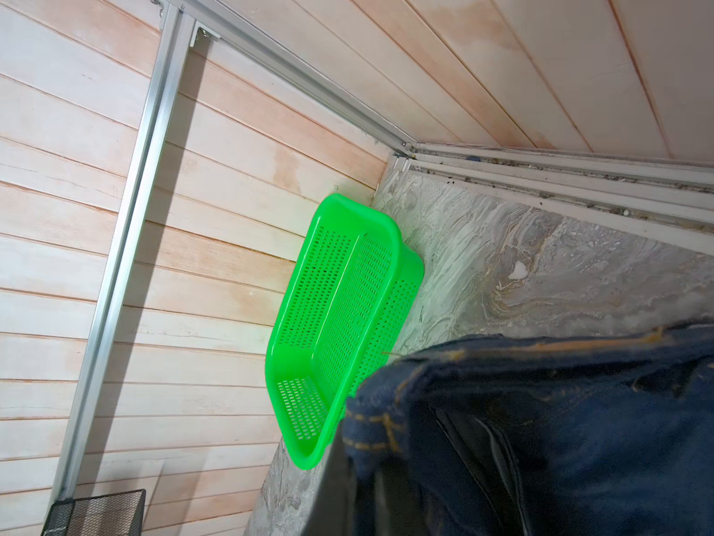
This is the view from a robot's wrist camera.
Along the optical axis, what's the offset from the surface at column 619, row 231 to the surface at column 221, row 37 (centimeters)?
around 12.4 cm

Along the optical axis, what's the offset from the surface at column 356, row 440 to the surface at column 508, row 34 (centimeters)?
around 16.6 cm

Along the optical axis, what's the offset from the surface at column 686, row 95 to the surface at column 182, row 351 (centimeters)?
around 34.5 cm

In this picture, how far from the camera is the surface at column 142, row 388 (centimeters)?
around 55.4 cm

Could you tell me how far apart the surface at column 686, row 95 and the surface at column 182, row 351 really are (centimeters)?
around 71.4 cm

